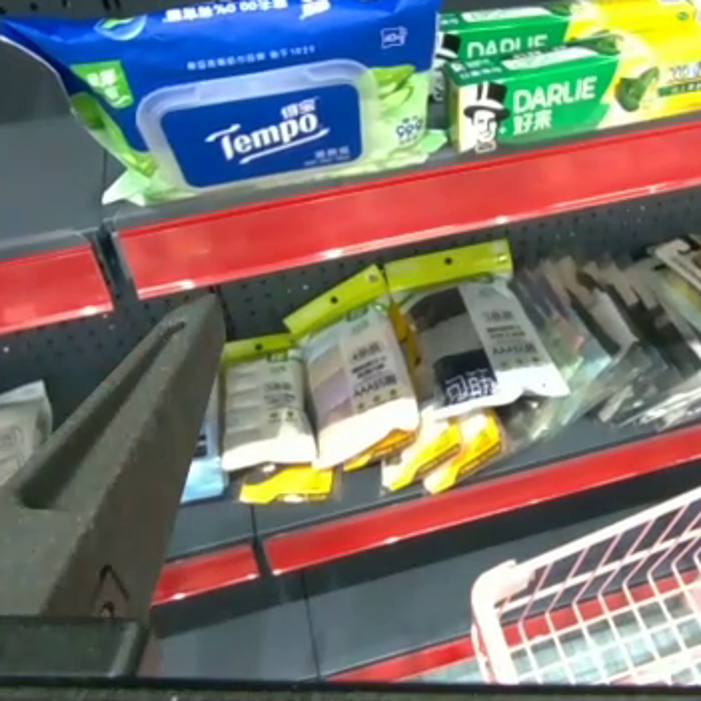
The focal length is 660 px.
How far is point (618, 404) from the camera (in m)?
0.698
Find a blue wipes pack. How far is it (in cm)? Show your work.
Location: (256, 88)
Edges: (73, 109), (430, 69)
Size in the image = sqrt((430 - 73)**2 + (109 - 69)**2) = 359 px
Real size ~ 16.4 cm
Depth = focal length * real size / size in the image = 660 * 16.4 / 359 = 30.2 cm
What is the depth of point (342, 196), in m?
0.351
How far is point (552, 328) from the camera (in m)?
0.722
